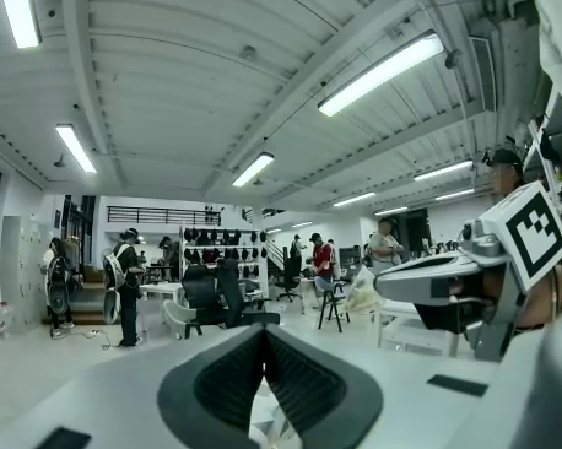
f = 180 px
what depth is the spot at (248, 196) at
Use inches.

I'd estimate 179.5 inches.

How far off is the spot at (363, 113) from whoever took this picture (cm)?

It's 211.1 centimetres away.

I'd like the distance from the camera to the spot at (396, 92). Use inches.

Looks like 67.8 inches.

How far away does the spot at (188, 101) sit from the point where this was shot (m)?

Approximately 1.640 metres.

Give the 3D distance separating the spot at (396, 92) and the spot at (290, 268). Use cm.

Roughly 393.4 centimetres.

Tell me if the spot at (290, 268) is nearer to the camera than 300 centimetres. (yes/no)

no

